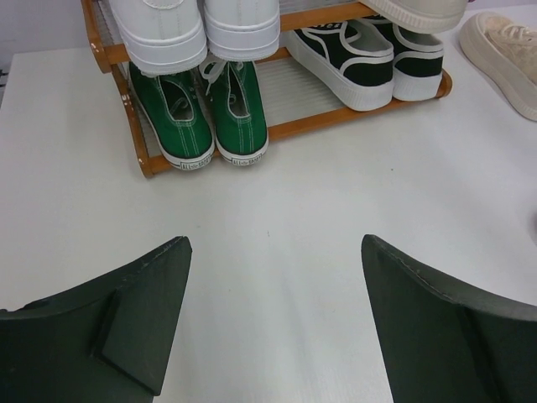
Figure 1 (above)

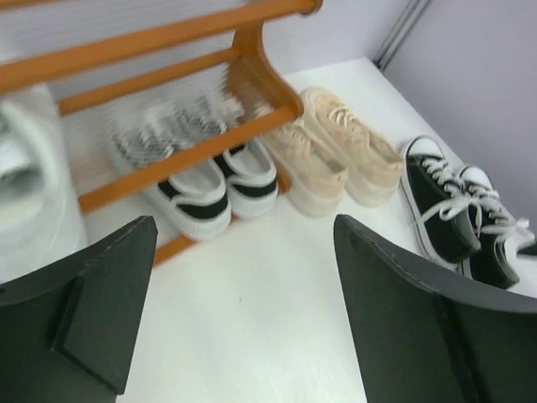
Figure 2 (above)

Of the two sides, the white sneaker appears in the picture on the left.
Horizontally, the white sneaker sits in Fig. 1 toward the left.
